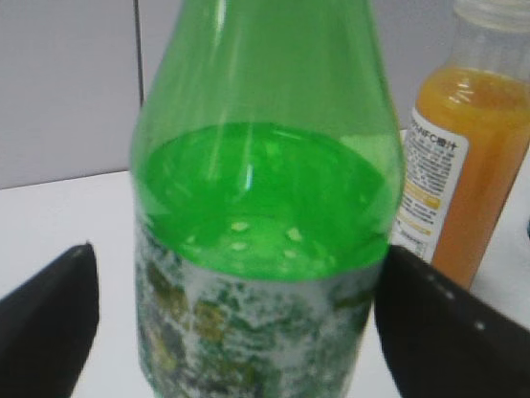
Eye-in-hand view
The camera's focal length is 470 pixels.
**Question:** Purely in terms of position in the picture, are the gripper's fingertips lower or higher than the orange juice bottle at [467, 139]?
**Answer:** In the picture, the gripper's fingertips appear lower than the orange juice bottle at [467, 139].

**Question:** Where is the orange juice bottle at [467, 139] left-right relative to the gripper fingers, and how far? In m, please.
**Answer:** About 0.095 m right.

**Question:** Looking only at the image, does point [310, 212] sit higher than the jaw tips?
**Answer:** Yes.

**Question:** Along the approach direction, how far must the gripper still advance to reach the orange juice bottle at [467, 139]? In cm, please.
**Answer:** About 8.2 cm along the axis.

